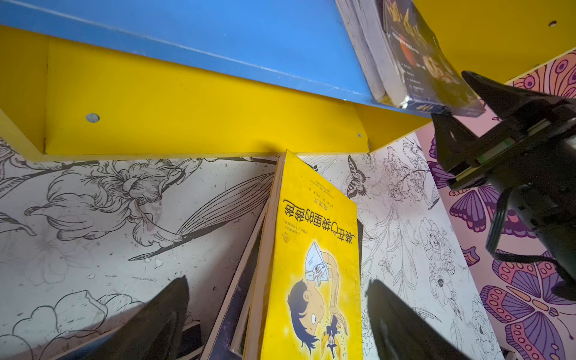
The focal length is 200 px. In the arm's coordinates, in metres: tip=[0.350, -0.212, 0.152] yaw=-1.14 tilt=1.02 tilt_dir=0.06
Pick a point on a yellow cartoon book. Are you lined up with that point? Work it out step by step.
Yellow cartoon book: at (304, 308)
Going straight down, the gripper lands at: (202, 287)
Error right in the image: about 0.073 m
Error up in the image: about -0.015 m
Image right, in the arm's axes = (cos(yaw), sin(yaw)) = (cos(-1.14), sin(-1.14)) = (0.418, -0.909)
Image up, in the arm's axes = (-sin(yaw), cos(yaw)) = (0.909, 0.418)
Move = error right * image right + error up * image up = 0.073 * (0.418, -0.909) + (-0.015) * (0.909, 0.418) = (0.017, -0.073) m
New position = tip + move = (0.350, -0.212) + (0.017, -0.073) = (0.367, -0.285) m
Distance to move = sqrt(0.017^2 + (-0.073)^2) = 0.075 m
Lined up (within 0.02 m)? 0.075 >= 0.02, so no
